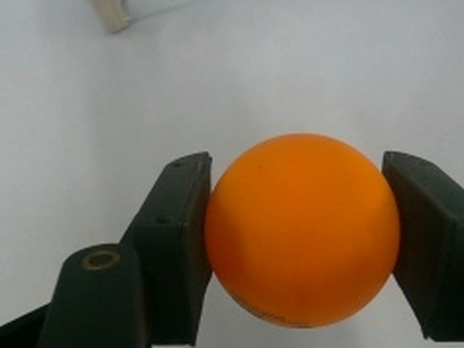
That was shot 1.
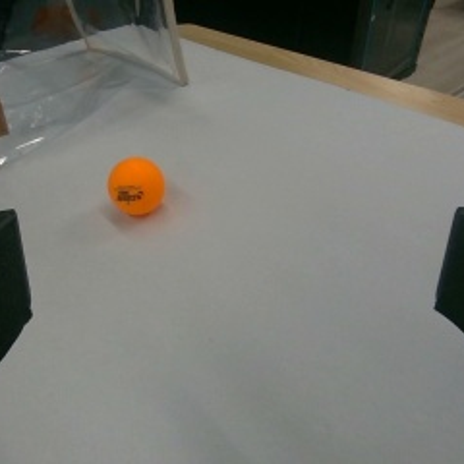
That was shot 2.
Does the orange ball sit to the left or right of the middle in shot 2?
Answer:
left
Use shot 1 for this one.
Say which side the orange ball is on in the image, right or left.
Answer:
right
